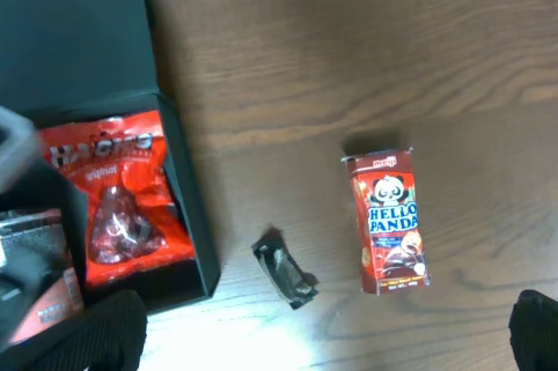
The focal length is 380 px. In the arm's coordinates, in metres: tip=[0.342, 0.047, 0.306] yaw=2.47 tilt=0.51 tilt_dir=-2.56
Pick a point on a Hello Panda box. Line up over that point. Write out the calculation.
Hello Panda box: at (382, 179)
Where the gripper would land: (277, 232)
Gap right in the picture ≈ 0.102 m
Gap up in the picture ≈ 0.055 m
Picture right, in the arm's axes = (cos(yaw), sin(yaw)) = (cos(2.47), sin(2.47)) = (-0.783, 0.622)
Picture up, in the arm's axes = (-sin(yaw), cos(yaw)) = (-0.622, -0.783)
Move = gap right × picture right + gap up × picture up = 0.102 × (-0.783, 0.622) + 0.055 × (-0.622, -0.783) = (-0.114, 0.020) m
Goal = tip + move = (0.342, 0.047) + (-0.114, 0.020) = (0.228, 0.067) m
Distance to move = √((-0.114)² + 0.020²) = 0.116 m
Lined up already (within 0.02 m)? 0.116 ≥ 0.02, so no
